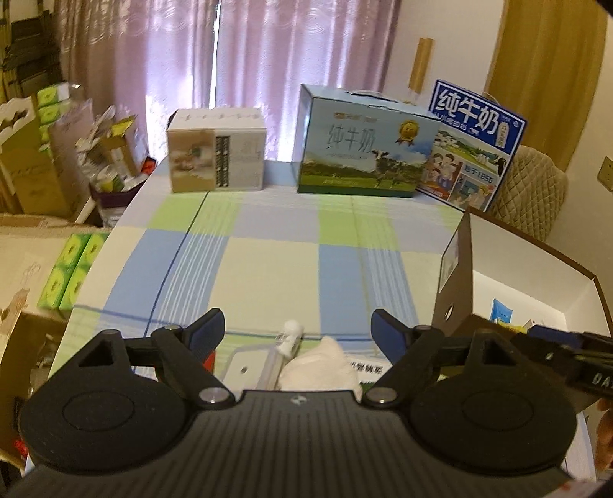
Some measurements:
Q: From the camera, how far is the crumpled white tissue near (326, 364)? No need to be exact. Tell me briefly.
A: About 26 cm from the camera.
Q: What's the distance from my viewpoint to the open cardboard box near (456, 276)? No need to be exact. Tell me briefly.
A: The depth is 35 cm.
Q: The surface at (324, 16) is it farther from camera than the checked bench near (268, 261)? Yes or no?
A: yes
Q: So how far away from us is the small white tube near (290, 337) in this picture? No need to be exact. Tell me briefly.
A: About 31 cm.
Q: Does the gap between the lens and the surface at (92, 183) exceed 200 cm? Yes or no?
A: no
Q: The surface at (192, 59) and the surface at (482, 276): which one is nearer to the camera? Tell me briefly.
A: I'd say the surface at (482, 276).
